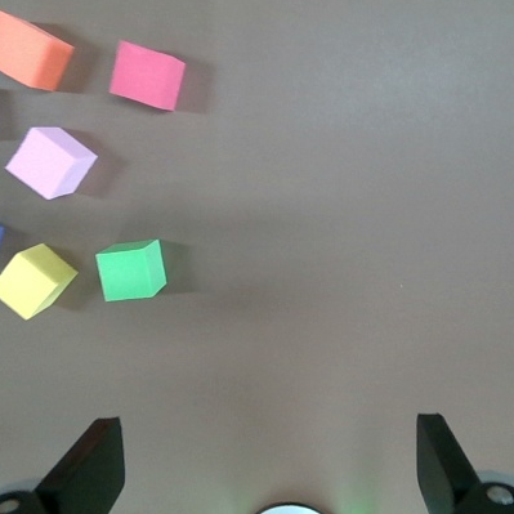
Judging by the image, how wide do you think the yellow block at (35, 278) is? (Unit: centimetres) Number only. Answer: 6.8
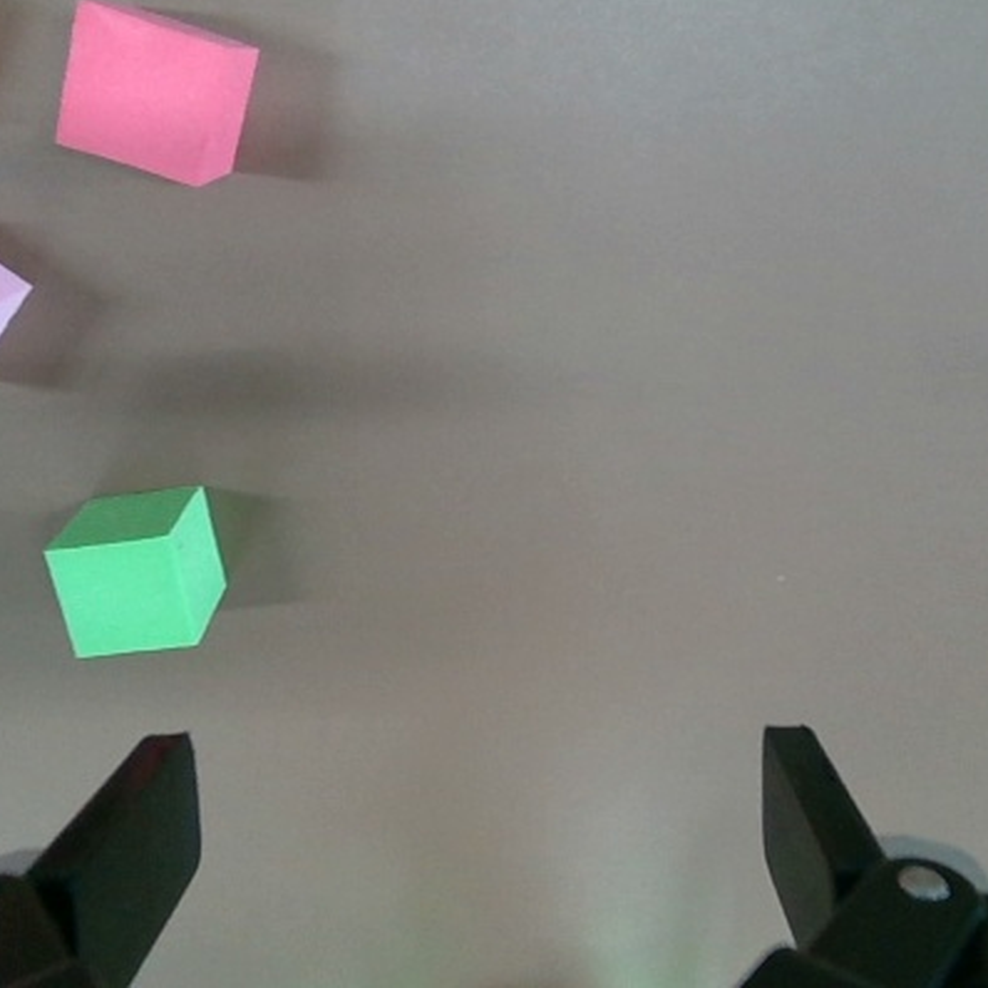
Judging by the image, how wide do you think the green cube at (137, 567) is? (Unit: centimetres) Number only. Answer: 8.2
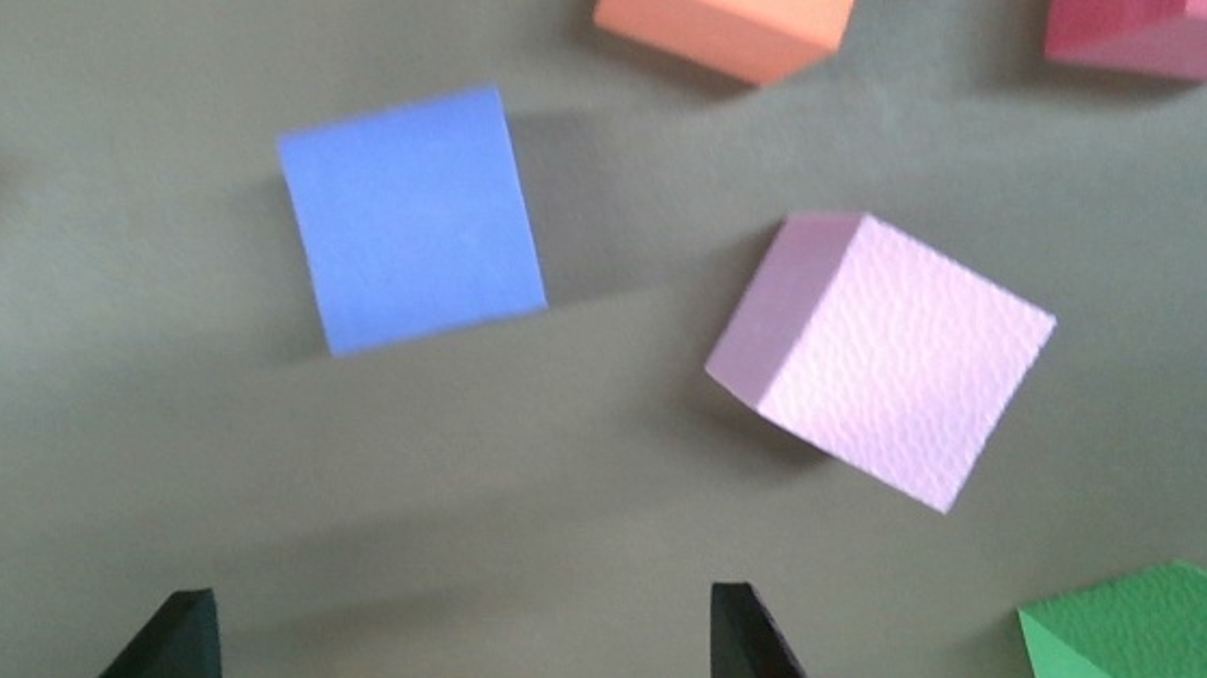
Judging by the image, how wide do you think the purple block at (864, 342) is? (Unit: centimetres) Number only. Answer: 8.0
